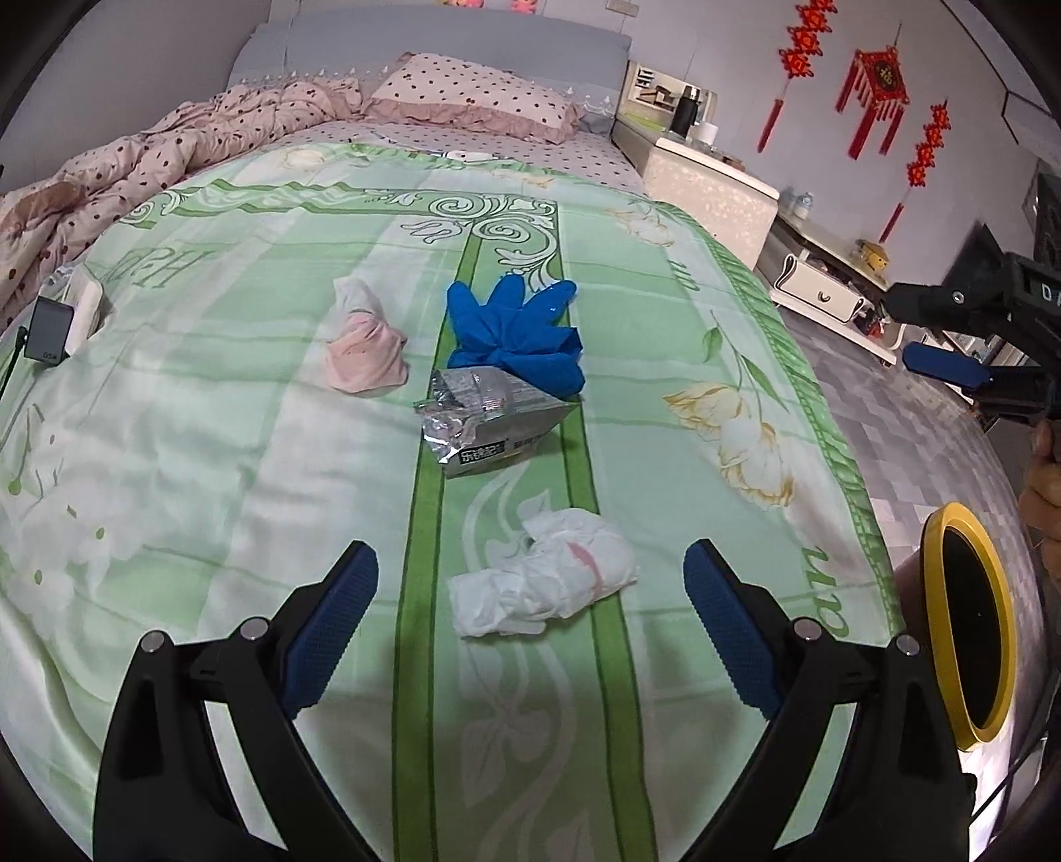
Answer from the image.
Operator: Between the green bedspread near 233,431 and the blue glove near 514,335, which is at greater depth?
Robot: the blue glove
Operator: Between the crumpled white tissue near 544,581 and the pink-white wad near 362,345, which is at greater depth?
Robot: the pink-white wad
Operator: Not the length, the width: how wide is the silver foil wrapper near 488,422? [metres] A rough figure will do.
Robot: 0.05 metres
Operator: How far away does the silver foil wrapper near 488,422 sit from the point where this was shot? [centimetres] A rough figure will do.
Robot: 21 centimetres
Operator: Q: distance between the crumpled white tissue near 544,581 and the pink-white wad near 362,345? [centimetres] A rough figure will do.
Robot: 16 centimetres
